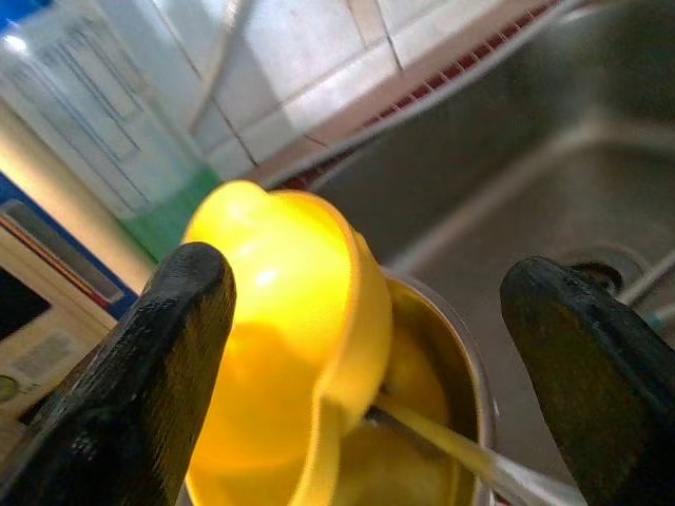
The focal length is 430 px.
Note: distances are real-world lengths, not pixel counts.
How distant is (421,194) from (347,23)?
0.187 metres

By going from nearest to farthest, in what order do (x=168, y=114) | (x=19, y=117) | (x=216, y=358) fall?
(x=216, y=358)
(x=19, y=117)
(x=168, y=114)

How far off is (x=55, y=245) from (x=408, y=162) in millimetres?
300

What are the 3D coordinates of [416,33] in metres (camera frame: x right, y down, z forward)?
(0.084, -0.242, 0.466)

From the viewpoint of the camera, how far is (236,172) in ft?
1.423

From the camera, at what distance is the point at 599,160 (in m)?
0.463

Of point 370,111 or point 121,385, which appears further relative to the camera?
point 370,111

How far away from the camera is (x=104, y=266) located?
0.236 metres

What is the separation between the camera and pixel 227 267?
96 millimetres

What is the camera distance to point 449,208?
461 mm

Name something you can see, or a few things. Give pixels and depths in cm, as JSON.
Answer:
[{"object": "small metal bowl", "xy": [448, 378], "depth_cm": 15.7}]

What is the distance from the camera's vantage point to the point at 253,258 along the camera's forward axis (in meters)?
0.205

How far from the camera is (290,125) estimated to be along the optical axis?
17.35 inches

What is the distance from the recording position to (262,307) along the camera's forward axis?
0.207 meters

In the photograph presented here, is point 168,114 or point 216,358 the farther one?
point 168,114

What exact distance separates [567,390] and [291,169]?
32.7cm

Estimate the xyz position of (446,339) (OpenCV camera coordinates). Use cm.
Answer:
(4.0, 3.2, 16.1)

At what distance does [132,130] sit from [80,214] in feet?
0.172
